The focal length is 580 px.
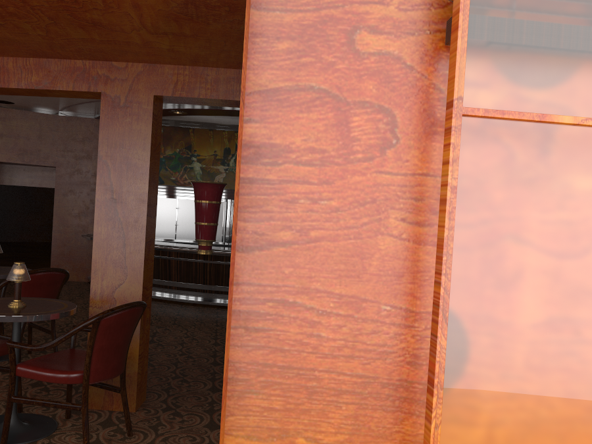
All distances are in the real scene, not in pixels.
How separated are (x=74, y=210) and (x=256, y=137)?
1219cm

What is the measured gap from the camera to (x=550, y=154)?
1252 millimetres

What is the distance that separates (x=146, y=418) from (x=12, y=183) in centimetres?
1078

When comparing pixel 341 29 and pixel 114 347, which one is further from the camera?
pixel 114 347

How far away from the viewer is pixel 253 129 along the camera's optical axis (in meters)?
1.29

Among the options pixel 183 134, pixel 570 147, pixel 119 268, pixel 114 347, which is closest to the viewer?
pixel 570 147

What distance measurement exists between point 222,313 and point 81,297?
2.72 m

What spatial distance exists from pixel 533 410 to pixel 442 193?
1.66ft

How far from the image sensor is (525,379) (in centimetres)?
126

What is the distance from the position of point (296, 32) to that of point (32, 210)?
24917 mm

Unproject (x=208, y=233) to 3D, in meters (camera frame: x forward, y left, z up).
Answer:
(6.02, 0.90, -0.12)

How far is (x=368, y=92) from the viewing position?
1.31 m

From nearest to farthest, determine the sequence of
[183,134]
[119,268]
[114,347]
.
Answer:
1. [114,347]
2. [119,268]
3. [183,134]

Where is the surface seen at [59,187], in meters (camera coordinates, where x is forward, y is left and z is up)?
(12.49, 5.10, 0.75)

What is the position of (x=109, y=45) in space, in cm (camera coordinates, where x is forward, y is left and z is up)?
(334, 107, 102)

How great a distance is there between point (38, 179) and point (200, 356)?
9269 mm

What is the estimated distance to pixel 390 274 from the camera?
1.32 metres

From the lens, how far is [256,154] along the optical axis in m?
1.30

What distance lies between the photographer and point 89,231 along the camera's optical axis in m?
12.6

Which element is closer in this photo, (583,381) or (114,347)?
(583,381)

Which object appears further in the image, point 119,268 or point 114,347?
point 119,268

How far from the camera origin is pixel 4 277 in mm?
4610

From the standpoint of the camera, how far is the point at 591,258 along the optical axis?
1.27m
